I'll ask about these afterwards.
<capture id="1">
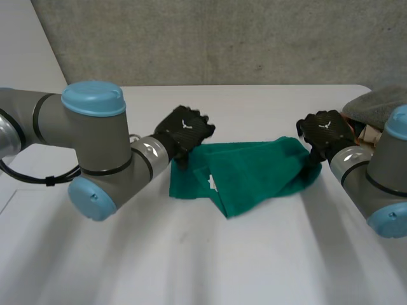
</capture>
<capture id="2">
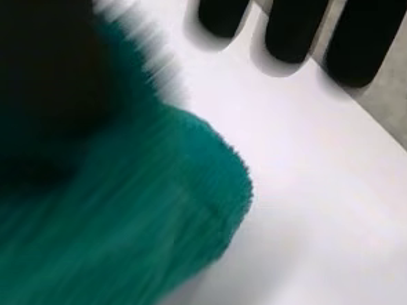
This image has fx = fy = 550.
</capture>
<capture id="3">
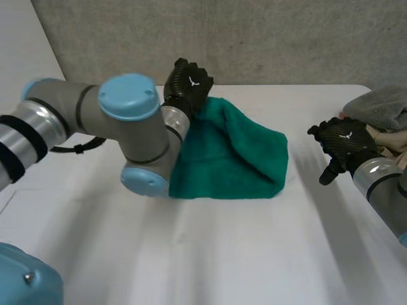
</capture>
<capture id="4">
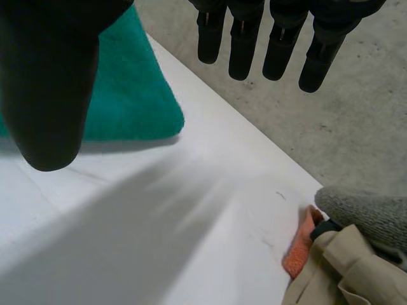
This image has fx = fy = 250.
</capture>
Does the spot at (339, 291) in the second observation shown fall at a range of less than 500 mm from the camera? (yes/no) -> yes
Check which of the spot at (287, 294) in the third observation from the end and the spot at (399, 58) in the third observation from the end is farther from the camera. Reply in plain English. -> The spot at (399, 58) in the third observation from the end.
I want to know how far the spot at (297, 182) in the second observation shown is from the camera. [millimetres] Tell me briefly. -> Estimated at 369 mm.
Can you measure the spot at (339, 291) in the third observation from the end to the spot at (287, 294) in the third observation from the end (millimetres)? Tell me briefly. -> Just about 45 mm.
